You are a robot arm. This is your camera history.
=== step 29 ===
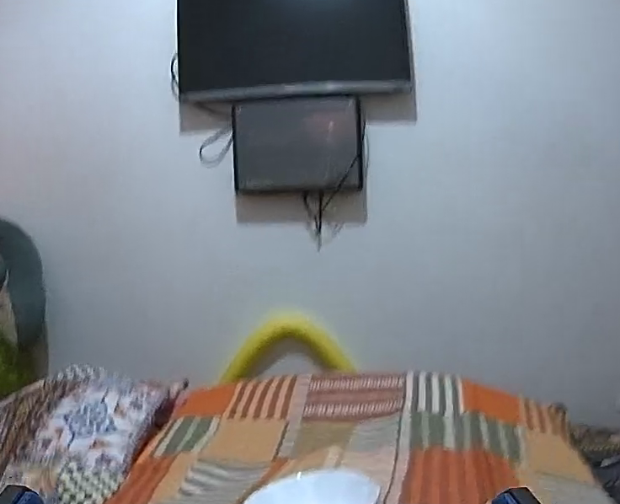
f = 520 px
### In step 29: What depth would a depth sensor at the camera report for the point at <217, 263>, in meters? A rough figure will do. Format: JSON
{"estimate_m": 1.7}

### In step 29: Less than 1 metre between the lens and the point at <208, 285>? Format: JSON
{"estimate": false}

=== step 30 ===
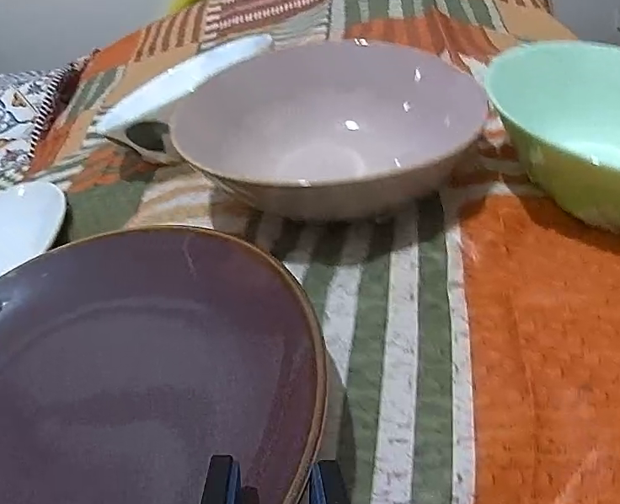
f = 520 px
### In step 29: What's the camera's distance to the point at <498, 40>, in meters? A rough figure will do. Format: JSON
{"estimate_m": 1.6}

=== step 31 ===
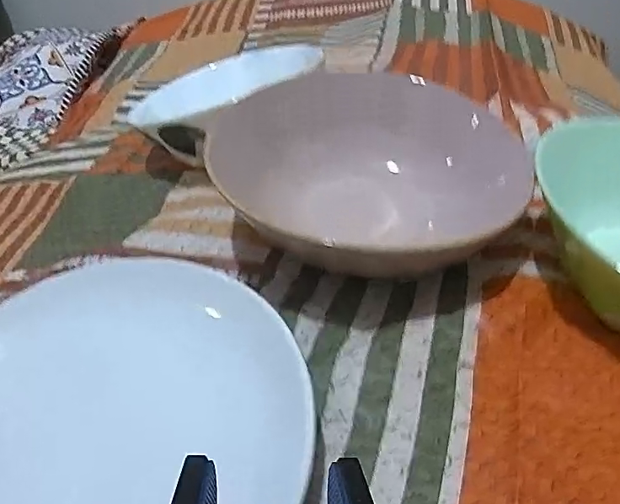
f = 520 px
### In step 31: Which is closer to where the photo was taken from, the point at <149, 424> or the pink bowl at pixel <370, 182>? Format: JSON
{"estimate": "point at <149, 424>"}

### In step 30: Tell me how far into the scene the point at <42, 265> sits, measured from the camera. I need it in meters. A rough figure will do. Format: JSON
{"estimate_m": 0.2}

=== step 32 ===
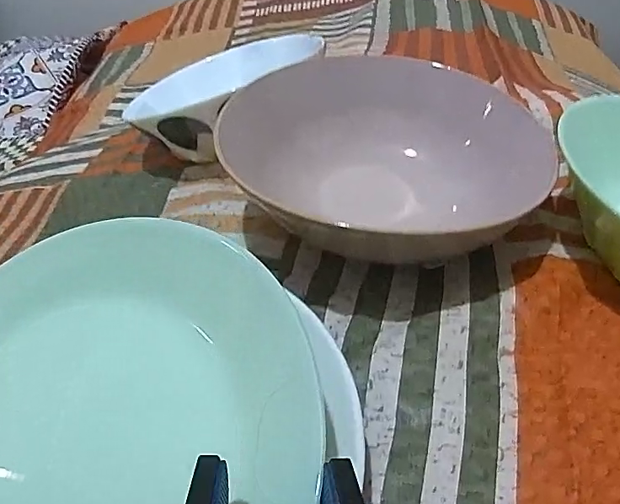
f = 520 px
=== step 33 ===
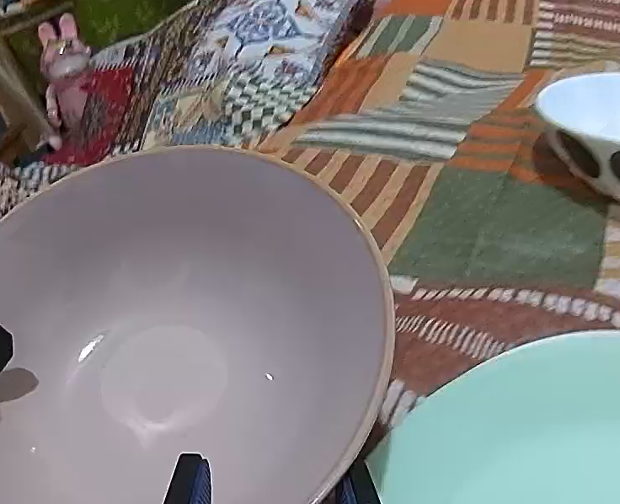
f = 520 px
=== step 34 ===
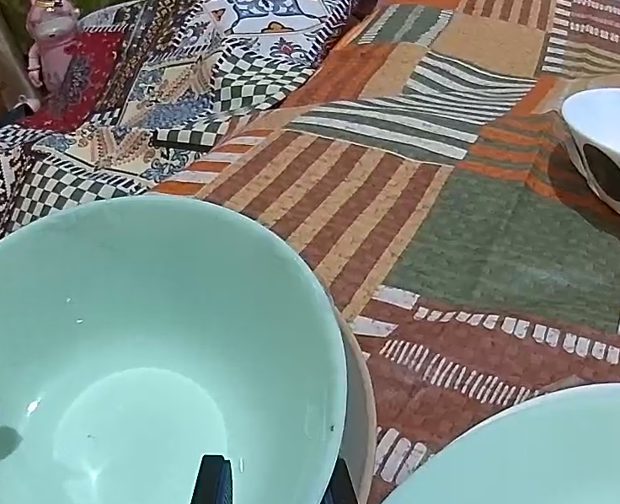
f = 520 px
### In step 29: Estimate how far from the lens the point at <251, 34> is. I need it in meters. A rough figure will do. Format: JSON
{"estimate_m": 1.6}

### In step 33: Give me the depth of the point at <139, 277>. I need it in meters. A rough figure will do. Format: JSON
{"estimate_m": 0.2}

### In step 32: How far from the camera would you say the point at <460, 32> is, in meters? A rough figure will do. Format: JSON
{"estimate_m": 0.5}

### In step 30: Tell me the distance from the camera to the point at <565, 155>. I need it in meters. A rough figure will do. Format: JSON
{"estimate_m": 0.2}

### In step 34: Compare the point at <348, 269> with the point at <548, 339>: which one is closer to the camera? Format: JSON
{"estimate": "point at <548, 339>"}

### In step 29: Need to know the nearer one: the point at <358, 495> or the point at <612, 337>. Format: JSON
{"estimate": "point at <358, 495>"}

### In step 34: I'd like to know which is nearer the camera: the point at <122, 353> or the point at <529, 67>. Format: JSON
{"estimate": "point at <122, 353>"}

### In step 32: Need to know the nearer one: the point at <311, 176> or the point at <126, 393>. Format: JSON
{"estimate": "point at <126, 393>"}

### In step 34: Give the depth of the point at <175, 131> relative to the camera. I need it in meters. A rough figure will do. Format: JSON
{"estimate_m": 0.5}

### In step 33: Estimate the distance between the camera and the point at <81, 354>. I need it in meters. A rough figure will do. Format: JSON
{"estimate_m": 0.2}

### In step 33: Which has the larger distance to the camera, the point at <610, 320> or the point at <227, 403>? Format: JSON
{"estimate": "point at <610, 320>"}

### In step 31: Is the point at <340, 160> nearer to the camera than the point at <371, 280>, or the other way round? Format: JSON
{"estimate": "point at <371, 280>"}

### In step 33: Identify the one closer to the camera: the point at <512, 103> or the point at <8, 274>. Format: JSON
{"estimate": "point at <8, 274>"}

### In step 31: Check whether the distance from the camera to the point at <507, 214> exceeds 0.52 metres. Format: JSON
{"estimate": false}

